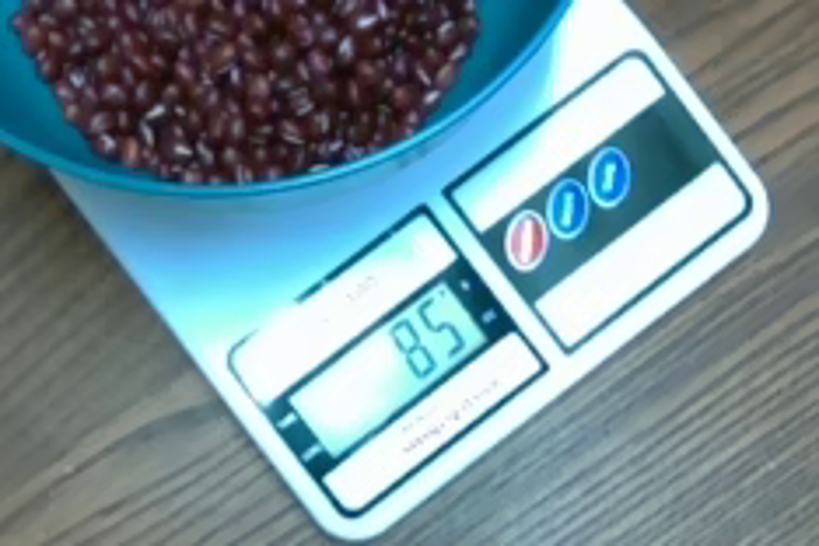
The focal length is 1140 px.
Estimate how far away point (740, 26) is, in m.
0.33
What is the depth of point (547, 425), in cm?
31.8
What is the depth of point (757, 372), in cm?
32.0
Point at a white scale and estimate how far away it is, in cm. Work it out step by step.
Position in the image: (397, 302)
Edges: (204, 368), (648, 32)
Span in the image = √((648 - 204)² + (368 - 32)²) = 557 px
True span ≈ 15.1 cm
Depth = focal length · true span / span in the image = 1140 · 15.1 / 557 = 30.9 cm
